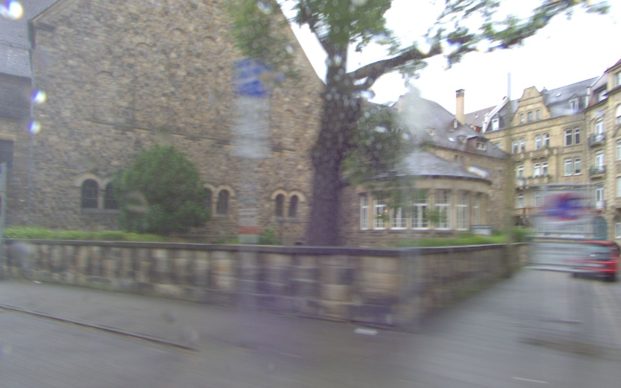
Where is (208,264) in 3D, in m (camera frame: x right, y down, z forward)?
(-1.92, 1.30, 7.81)

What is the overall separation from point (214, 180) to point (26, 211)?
30.7 ft

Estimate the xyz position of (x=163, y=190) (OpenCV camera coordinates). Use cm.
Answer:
(-698, -15, 1992)

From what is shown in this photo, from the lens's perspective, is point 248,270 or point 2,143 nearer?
point 248,270

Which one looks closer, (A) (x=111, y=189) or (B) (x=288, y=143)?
(A) (x=111, y=189)

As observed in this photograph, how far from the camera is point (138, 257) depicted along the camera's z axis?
9.00 metres

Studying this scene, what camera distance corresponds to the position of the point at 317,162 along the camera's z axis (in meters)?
11.8

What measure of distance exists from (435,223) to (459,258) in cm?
236

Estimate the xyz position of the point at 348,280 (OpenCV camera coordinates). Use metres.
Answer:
(0.58, 1.26, 6.12)

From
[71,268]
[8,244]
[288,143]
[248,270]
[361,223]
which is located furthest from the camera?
[361,223]

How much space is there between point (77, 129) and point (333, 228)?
51.1 ft

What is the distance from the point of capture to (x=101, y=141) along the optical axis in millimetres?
21360

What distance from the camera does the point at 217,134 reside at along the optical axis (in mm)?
24598

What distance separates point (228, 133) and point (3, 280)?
15.2m

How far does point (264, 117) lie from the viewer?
17.1ft

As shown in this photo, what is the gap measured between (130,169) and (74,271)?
34.7 feet

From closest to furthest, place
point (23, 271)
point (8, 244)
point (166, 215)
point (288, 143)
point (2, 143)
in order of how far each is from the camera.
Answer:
point (23, 271) < point (8, 244) < point (166, 215) < point (2, 143) < point (288, 143)

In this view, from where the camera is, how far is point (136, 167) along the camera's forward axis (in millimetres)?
20253

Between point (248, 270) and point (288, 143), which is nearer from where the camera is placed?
point (248, 270)

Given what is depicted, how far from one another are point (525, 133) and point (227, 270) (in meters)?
56.7

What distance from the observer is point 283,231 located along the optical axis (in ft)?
86.4

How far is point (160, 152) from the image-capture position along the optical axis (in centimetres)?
2081

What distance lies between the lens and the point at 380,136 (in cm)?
1130
